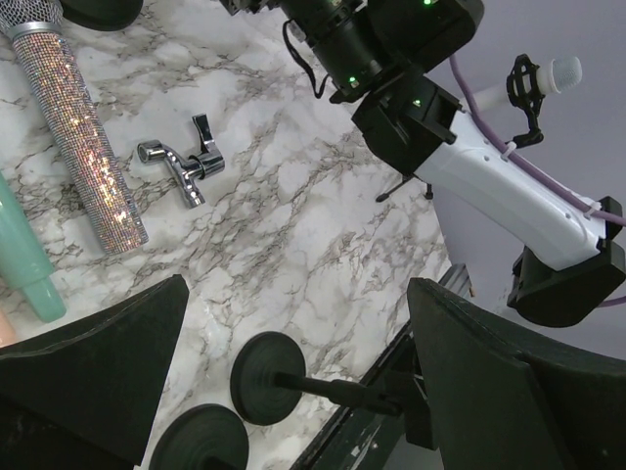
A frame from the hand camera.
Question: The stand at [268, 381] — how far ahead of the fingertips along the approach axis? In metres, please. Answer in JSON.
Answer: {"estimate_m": 0.081}

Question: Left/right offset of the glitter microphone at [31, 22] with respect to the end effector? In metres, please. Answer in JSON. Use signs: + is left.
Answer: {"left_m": 0.215}

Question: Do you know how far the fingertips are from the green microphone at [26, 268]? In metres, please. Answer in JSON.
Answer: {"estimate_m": 0.255}

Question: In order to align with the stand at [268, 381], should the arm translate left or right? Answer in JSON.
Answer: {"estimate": "left"}

